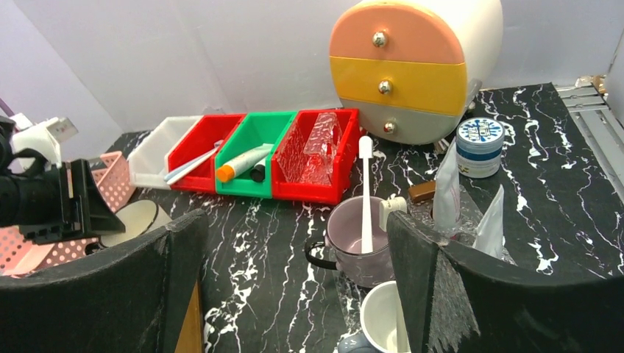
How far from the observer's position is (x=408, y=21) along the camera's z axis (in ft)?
1.348

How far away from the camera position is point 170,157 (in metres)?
0.632

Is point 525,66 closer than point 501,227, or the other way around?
point 501,227

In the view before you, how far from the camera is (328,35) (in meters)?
0.653

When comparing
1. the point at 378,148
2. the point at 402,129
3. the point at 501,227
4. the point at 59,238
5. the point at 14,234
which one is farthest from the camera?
the point at 14,234

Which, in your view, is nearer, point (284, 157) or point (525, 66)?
point (284, 157)

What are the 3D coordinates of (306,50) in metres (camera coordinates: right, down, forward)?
(-0.013, -0.278, 0.684)

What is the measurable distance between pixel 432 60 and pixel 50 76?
90.2cm

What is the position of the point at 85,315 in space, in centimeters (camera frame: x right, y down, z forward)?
(-4.9, 2.9, 6.8)

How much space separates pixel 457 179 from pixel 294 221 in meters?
0.275

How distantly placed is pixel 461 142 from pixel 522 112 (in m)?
0.197

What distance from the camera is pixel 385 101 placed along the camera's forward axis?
1.696ft

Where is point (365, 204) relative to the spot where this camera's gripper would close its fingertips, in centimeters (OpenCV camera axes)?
(7.3, 1.3, 24.7)

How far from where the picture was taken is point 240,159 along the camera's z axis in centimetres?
59.1

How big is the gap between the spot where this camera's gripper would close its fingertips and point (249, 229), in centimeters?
41.1

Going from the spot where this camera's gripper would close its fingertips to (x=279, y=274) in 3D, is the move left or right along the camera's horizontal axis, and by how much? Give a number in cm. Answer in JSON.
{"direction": "left", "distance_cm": 4.1}

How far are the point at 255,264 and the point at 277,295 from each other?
2.66 inches

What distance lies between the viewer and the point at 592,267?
35.8 cm

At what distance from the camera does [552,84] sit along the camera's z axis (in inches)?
23.42

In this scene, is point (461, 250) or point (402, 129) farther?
point (402, 129)

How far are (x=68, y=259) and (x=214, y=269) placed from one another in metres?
0.275

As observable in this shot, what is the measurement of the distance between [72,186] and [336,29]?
0.424m

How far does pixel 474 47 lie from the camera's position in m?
0.424

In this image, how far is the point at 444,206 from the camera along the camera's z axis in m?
0.342

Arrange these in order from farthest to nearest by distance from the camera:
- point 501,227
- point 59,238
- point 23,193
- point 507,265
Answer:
point 59,238, point 23,193, point 501,227, point 507,265

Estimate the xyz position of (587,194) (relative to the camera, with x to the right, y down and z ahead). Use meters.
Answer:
(0.367, 0.020, 0.421)

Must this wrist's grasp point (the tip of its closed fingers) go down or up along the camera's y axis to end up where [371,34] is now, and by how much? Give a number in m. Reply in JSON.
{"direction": "up", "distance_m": 0.226}
